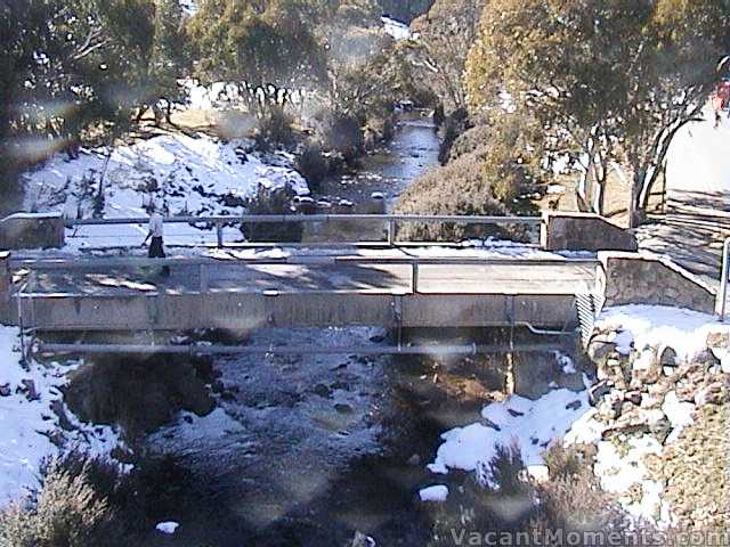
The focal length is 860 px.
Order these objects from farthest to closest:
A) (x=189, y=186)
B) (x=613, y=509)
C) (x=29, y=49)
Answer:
(x=189, y=186)
(x=29, y=49)
(x=613, y=509)

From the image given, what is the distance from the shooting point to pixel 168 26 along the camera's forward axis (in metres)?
34.3

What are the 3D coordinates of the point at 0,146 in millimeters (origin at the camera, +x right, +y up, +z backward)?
(-8055, 2811, -18938)

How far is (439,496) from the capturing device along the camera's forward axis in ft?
35.2

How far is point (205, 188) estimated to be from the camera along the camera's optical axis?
26.8 m

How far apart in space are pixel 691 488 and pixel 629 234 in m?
7.16

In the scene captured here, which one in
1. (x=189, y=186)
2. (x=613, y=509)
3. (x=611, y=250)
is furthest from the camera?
(x=189, y=186)

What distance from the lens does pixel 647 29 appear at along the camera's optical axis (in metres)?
16.3

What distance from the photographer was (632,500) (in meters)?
8.71

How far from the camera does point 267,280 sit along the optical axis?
1269 cm

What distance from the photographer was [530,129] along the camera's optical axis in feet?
59.4

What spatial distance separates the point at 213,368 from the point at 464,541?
683 centimetres

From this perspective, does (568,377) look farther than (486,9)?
No

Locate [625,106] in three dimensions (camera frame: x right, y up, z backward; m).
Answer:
(5.22, 3.35, -17.17)

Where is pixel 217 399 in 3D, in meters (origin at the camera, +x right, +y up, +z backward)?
(-2.32, -1.98, -13.45)

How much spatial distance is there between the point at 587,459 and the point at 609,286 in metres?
2.75

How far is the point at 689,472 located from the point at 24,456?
7.36m

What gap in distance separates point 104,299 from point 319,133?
26.4 m

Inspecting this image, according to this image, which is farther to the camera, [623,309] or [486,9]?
[486,9]

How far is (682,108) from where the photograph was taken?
17.8m

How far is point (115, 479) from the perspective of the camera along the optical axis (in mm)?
10516

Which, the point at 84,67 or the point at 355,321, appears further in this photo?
the point at 84,67

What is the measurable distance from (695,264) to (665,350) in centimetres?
593
